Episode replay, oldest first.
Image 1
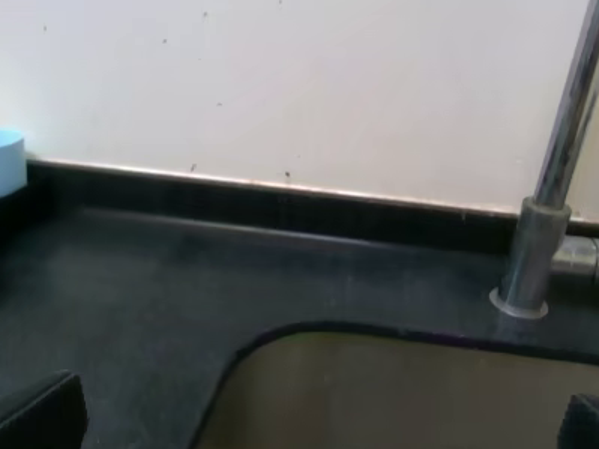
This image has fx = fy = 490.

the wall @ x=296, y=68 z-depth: 46 centimetres.
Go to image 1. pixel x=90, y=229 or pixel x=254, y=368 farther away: Pixel x=90, y=229.
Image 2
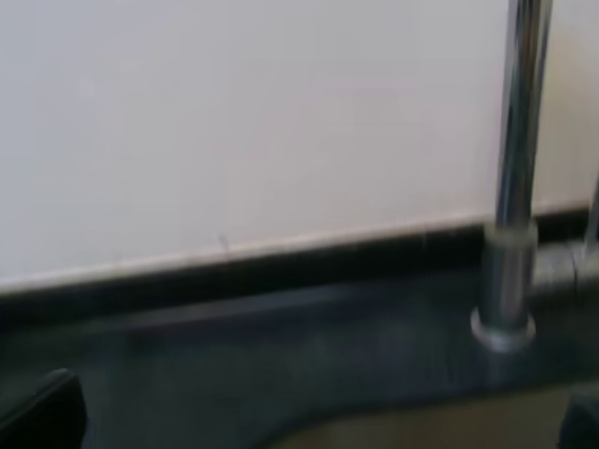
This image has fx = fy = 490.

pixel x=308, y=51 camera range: 37 centimetres.
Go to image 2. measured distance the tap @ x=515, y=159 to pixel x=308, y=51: 17 centimetres.
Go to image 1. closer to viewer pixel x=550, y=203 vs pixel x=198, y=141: Pixel x=550, y=203.
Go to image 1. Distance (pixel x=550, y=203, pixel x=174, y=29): 36 centimetres.
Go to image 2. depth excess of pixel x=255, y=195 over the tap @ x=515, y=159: 12 centimetres.
